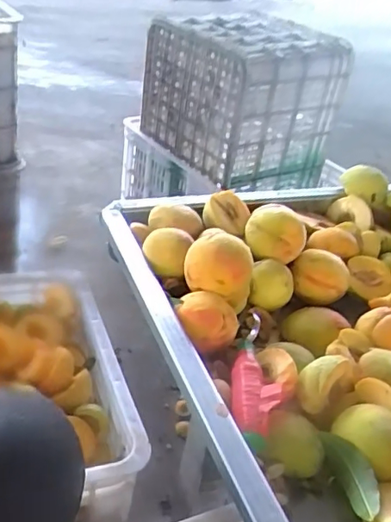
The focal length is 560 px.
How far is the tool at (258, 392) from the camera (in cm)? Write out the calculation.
Opposite edges: (253, 312), (259, 450)
True size parallel to the image plane ≈ 11.2 cm
Apparent size = √((259 − 253)² + (450 − 312)²) = 138 px
Distance from the camera = focal length × true size ÷ apparent size = 560 × 11.2 ÷ 138 = 45.4 cm
